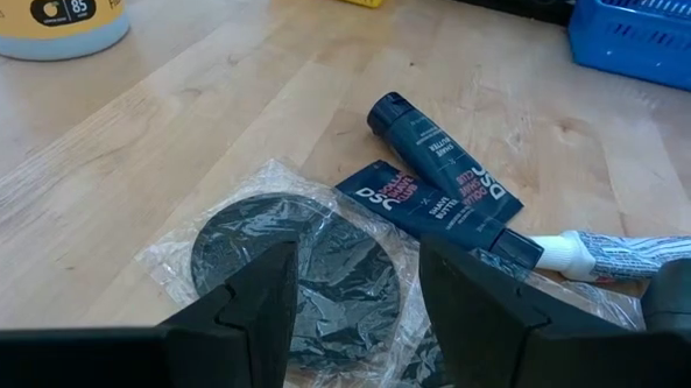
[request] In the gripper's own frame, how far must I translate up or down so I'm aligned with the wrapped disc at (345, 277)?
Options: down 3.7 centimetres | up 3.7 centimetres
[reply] down 3.7 centimetres
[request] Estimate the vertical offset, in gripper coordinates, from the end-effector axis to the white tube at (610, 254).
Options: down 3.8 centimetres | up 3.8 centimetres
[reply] down 3.8 centimetres
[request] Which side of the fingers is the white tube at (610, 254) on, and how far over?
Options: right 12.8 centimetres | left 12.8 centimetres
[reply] right 12.8 centimetres
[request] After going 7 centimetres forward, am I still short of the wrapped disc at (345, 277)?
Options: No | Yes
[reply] No
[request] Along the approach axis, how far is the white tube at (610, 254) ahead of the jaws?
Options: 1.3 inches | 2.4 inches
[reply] 2.4 inches
